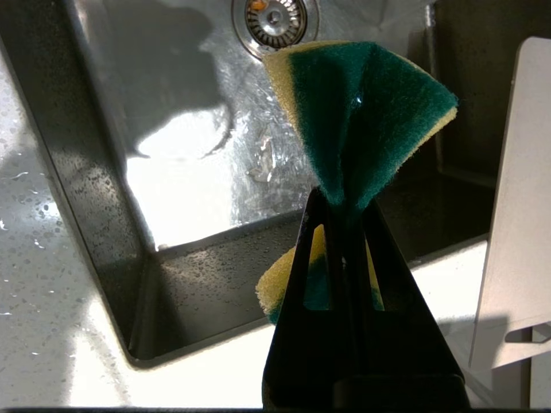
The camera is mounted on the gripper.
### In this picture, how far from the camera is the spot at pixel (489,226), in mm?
About 411 mm.

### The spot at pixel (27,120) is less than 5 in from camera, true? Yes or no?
No.

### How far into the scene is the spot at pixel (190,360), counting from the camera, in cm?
About 31.3 cm.

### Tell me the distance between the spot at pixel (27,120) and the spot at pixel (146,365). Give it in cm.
About 19.9 cm.

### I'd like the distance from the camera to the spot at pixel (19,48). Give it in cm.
About 26.9 cm.

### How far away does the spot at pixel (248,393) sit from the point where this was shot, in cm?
About 33.8 cm.

